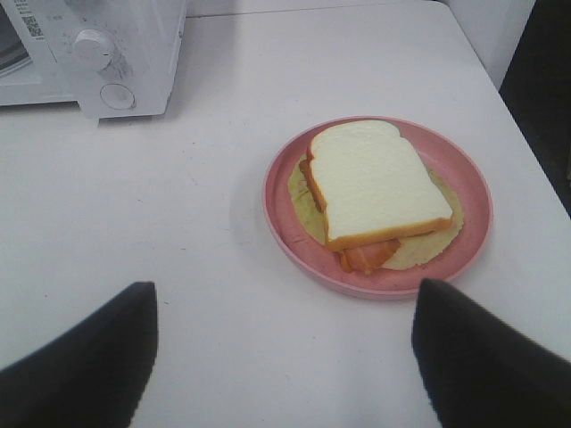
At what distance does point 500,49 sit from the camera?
22.02 inches

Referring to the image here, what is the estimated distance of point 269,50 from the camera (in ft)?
2.05

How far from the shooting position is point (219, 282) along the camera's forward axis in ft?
1.29

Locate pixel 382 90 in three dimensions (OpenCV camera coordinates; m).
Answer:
(0.120, -0.134, 0.558)

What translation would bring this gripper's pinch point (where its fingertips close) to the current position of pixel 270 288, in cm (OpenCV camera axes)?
(-1.3, 4.8, 26.8)

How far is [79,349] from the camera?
8.2 cm

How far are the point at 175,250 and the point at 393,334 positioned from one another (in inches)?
8.18

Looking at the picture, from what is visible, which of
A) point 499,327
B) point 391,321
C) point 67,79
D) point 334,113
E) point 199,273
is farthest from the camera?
point 334,113

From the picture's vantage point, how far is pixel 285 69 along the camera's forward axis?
1.952ft

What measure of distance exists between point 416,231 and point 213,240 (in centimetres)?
18.5

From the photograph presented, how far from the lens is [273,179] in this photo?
17.43 inches

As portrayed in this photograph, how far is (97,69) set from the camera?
447mm

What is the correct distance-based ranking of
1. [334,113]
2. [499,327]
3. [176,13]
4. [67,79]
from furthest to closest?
[176,13] → [334,113] → [67,79] → [499,327]

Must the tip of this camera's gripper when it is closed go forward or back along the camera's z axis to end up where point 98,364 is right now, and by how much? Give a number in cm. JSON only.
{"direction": "back", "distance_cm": 3.6}

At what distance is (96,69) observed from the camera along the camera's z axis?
1.466ft

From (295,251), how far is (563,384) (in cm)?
33.5

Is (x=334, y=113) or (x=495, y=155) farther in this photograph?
(x=334, y=113)

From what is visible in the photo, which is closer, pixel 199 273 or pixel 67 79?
pixel 199 273

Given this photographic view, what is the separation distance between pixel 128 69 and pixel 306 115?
203mm

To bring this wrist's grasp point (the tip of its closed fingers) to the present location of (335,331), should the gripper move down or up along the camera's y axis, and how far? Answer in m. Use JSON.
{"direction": "down", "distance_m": 0.076}

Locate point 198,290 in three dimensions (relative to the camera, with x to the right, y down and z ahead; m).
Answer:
(-0.076, 0.081, 0.391)

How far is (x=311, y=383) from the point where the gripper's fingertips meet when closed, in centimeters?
24.2

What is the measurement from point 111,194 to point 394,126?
0.30 m

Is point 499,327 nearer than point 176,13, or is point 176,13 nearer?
point 499,327

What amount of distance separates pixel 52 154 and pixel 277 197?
0.883 feet

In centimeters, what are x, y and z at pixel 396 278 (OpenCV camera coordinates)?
(9.4, 6.9, 38.0)

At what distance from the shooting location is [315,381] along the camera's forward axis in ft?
1.11
